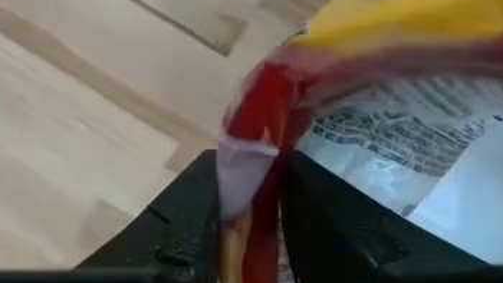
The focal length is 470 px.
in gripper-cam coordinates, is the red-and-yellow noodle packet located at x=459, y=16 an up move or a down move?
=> Up
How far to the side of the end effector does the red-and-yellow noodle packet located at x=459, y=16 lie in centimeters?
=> Right: 3.6 cm
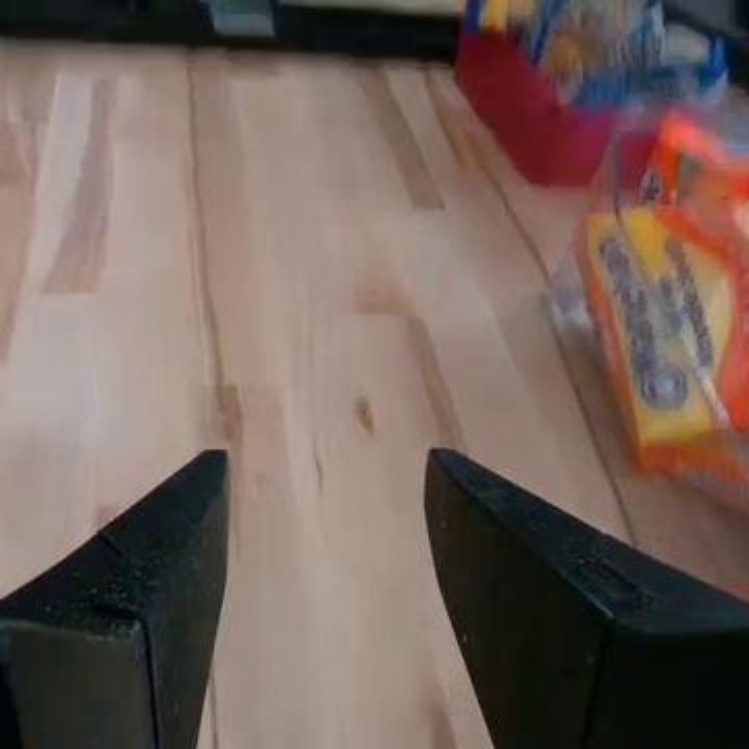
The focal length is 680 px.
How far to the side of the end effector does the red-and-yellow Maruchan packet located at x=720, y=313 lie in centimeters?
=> Right: 19.5 cm
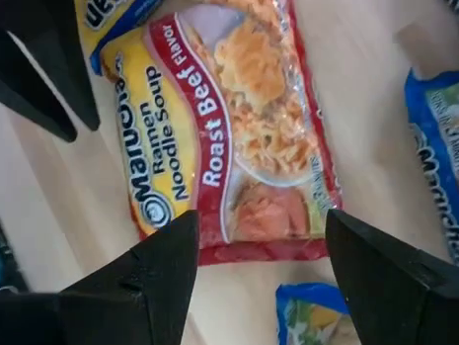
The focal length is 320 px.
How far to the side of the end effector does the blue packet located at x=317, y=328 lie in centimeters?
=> Right: 2.5 cm
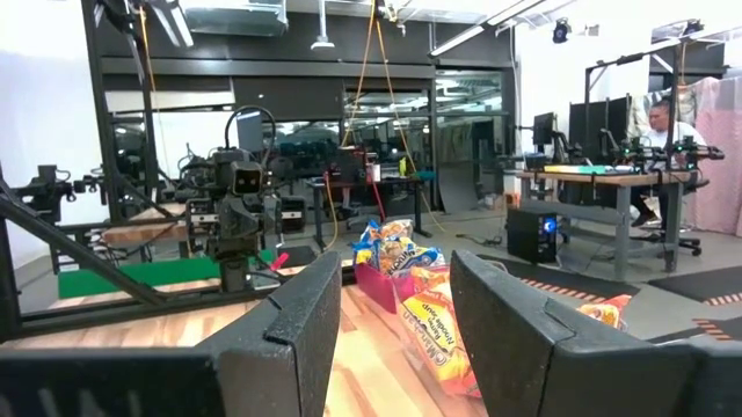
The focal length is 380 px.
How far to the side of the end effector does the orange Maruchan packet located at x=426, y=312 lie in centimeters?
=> Right: 6.1 cm
